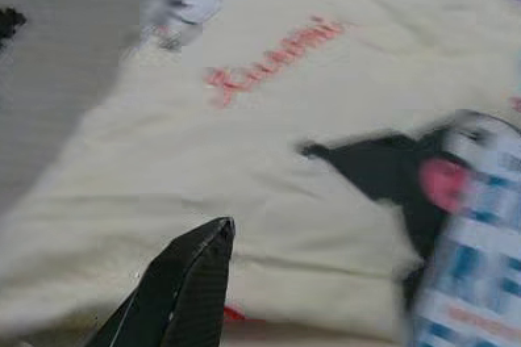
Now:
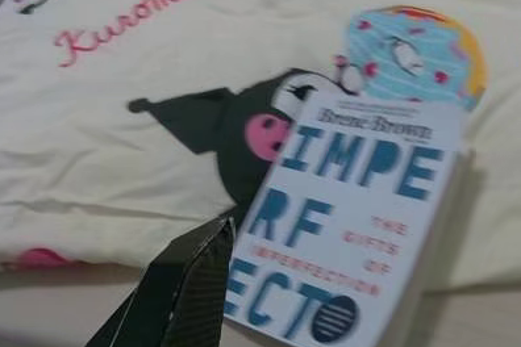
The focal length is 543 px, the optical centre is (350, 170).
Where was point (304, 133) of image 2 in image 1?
[490, 182]
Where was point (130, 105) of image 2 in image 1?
[304, 151]
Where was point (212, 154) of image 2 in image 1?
[396, 206]
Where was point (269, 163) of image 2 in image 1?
[450, 214]
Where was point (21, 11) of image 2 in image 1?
[167, 47]
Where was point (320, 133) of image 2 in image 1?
[509, 183]
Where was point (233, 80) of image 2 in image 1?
[406, 124]
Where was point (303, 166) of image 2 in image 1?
[494, 219]
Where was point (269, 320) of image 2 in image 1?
out of view
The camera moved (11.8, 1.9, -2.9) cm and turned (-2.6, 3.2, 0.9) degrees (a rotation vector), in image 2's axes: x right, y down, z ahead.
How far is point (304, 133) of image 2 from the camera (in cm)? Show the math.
Match in image 1: (490, 182)
Lens distortion: small
Without the rotation = (490, 182) rotated by (2.6, -3.2, -0.9) degrees = (458, 155)
Shift in x = 458 - 304 = 154 px
Pixels from centre = 458 - 350 = 108 px
Depth = (focal length × move right - pixels from centre × move ahead) / shift = (543 × 11.8 - 108 × (-2.9)) / 154 = (6407.4 - (-313.2)) / 154 = 6720.6 / 154 = 43.6 cm
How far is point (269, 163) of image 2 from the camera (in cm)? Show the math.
Match in image 1: (450, 214)
Lens distortion: small
Without the rotation = (450, 214) rotated by (2.6, -3.2, -0.9) degrees = (419, 188)
Shift in x = 419 - 269 = 150 px
Pixels from centre = 419 - 350 = 69 px
Depth = (focal length × move right - pixels from centre × move ahead) / shift = (543 × 11.8 - 69 × (-2.9)) / 150 = (6407.4 - (-200.1)) / 150 = 6607.5 / 150 = 44.0 cm
